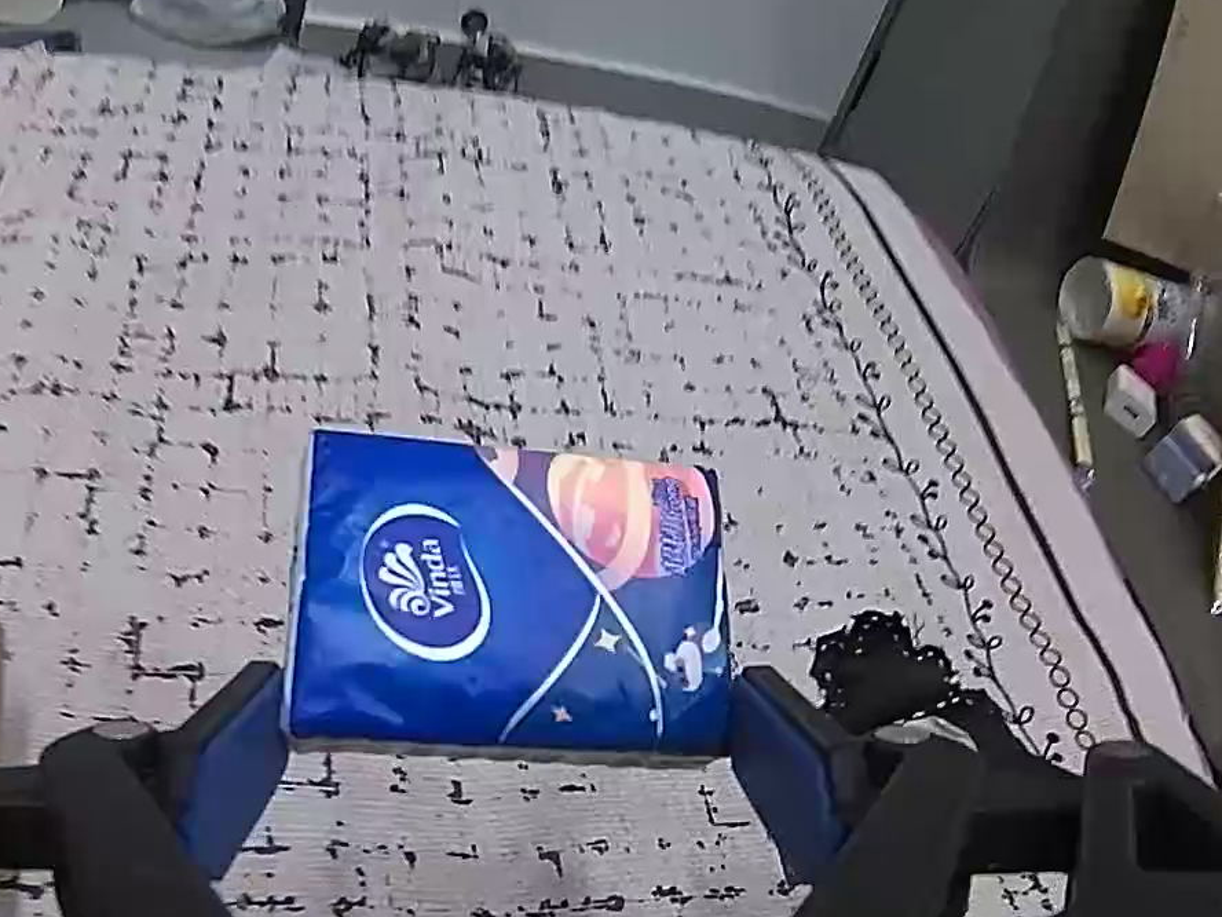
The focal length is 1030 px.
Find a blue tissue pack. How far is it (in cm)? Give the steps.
Position in the image: (471, 592)
Edges: (293, 583), (723, 606)
Size in the image = sqrt((723 - 293)**2 + (606 - 583)**2) = 431 px
Physical size ~ 6.4 cm
Distance = focal length * physical size / size in the image = 1030 * 6.4 / 431 = 15.3 cm
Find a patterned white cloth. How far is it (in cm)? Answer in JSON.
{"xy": [88, 288], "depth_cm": 42.2}
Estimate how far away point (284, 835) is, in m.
0.281
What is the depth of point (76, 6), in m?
1.452
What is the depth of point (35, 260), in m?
0.424
